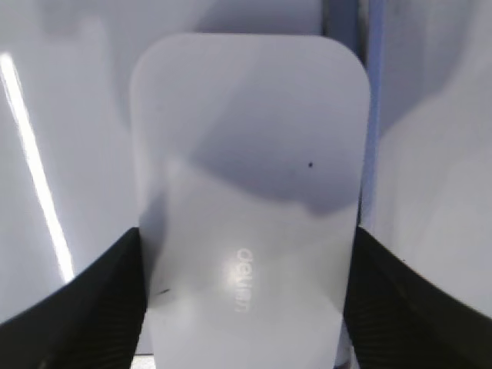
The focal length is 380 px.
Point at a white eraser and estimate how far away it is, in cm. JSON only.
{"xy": [246, 154], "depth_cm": 9.9}
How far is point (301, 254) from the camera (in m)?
0.108
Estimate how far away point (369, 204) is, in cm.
14.8
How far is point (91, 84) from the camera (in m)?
0.129
